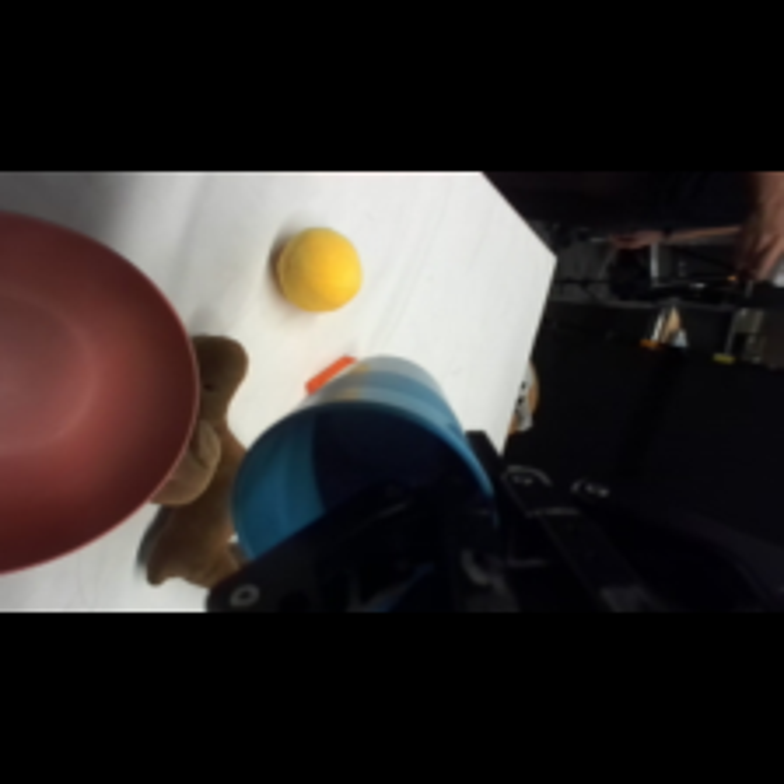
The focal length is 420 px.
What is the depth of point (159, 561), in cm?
31.0
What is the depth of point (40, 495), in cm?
24.6
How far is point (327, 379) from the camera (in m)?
0.414
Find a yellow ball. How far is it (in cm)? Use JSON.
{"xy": [320, 271], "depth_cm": 32.0}
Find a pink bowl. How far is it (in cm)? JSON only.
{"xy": [99, 386], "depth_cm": 26.7}
